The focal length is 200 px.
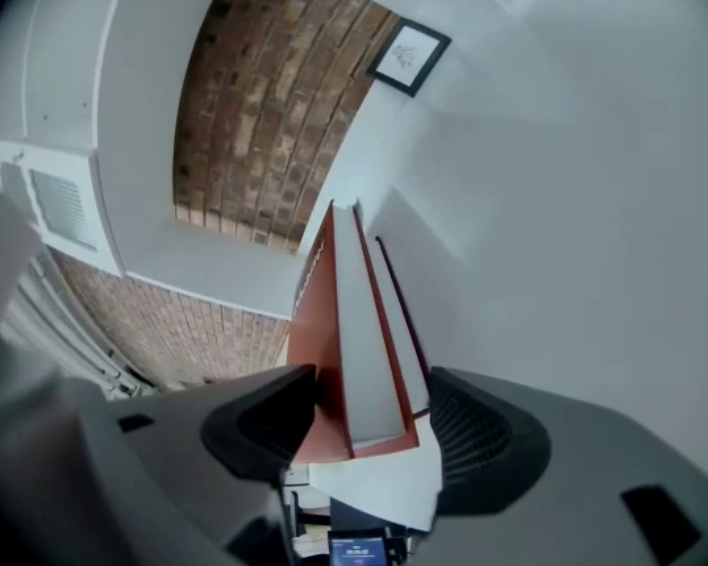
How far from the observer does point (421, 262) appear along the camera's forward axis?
7.12 inches

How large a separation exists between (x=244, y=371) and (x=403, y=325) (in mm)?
1961

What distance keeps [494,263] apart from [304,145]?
54.8 centimetres

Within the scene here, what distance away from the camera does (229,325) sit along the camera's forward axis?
3.492 feet

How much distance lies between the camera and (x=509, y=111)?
0.106 m

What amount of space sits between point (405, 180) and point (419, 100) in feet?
0.651

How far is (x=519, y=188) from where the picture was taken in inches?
3.94

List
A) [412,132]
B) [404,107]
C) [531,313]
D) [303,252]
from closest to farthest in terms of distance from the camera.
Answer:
1. [531,313]
2. [412,132]
3. [404,107]
4. [303,252]

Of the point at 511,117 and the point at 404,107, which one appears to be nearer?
the point at 511,117

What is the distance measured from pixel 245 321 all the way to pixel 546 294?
121.2 cm

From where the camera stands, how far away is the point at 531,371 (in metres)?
0.076

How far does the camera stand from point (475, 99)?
0.472 ft

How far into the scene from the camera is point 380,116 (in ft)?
1.143

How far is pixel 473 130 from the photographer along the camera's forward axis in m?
0.145

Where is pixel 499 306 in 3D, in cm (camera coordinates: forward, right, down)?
(10.3, 8.7, 1.5)

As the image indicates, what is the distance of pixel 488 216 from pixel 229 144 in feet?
2.074

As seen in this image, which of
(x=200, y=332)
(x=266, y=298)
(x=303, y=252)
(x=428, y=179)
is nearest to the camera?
(x=428, y=179)

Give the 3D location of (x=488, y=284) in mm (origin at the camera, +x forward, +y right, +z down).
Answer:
(113, 87, 2)

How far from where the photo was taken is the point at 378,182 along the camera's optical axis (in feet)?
1.131

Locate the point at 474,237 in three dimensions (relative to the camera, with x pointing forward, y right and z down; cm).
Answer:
(13.1, 8.9, -3.3)

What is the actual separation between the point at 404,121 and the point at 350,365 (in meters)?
0.421

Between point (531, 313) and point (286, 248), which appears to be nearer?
point (531, 313)

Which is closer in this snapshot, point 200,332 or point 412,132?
point 412,132
